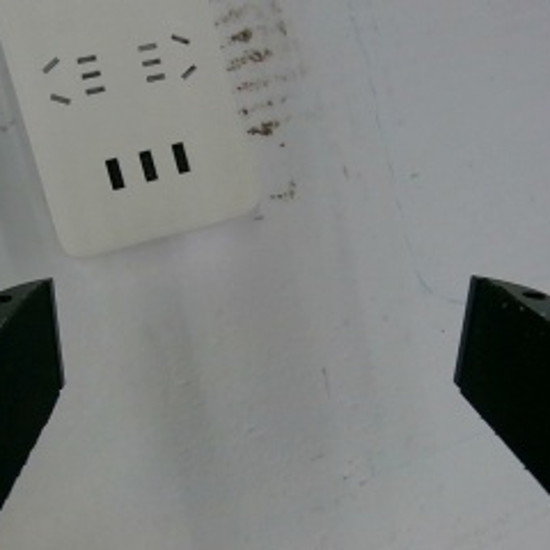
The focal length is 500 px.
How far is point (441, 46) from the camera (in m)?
0.259
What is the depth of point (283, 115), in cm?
24.3
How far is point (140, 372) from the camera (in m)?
0.232
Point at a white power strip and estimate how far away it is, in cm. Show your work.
Position in the image: (115, 65)
Endpoints: (27, 132), (226, 77)
Apparent span = sqrt((226 - 27)**2 + (132 - 77)**2) = 206 px
Physical span ~ 8.4 cm
Depth = focal length * physical span / apparent span = 500 * 8.4 / 206 = 20.4 cm
